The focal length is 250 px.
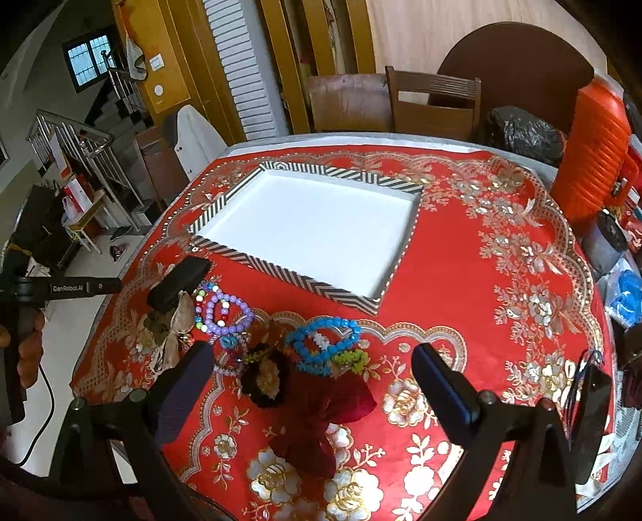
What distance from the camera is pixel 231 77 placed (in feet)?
2.84

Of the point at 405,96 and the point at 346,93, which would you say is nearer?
the point at 405,96

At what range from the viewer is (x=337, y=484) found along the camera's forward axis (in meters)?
0.17

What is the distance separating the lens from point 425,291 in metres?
0.28

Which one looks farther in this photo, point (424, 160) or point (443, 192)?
point (424, 160)

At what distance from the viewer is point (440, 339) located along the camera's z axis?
0.778ft

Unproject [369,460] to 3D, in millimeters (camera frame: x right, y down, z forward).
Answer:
(56, 175, 177)

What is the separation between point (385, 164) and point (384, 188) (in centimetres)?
12.0

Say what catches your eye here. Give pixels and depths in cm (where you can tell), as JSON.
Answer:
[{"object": "dark red bow", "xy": [325, 417], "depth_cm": 19.8}, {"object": "orange jug", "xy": [594, 152]}]

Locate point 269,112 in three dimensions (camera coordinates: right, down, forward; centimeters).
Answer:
(-20.4, -80.8, 102.0)

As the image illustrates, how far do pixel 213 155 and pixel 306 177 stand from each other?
732 millimetres

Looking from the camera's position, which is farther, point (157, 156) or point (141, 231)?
point (141, 231)

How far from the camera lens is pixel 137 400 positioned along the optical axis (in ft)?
0.20

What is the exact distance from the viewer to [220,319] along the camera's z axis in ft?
0.99

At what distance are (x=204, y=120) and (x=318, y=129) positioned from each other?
52.2 cm

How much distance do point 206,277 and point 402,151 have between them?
1.640 feet

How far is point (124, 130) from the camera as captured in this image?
7.416 ft

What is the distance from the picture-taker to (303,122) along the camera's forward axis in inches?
40.88
